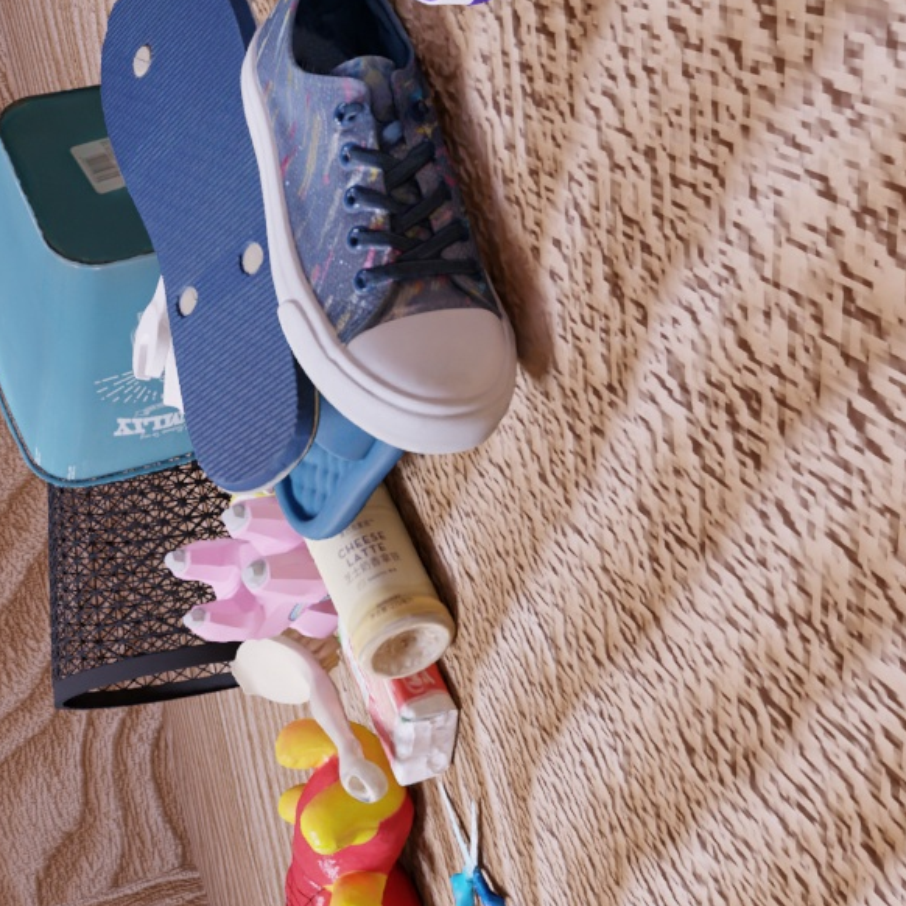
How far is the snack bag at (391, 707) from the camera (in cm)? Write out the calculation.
Edge pixels: (338, 630), (409, 785)
True size ≈ 10.2 cm
Apparent size = √((409 - 338)² + (785 - 630)²) = 170 px
Focal length ≈ 1430 px
Depth = focal length × true size / apparent size = 1430 × 10.2 / 170 = 85.8 cm
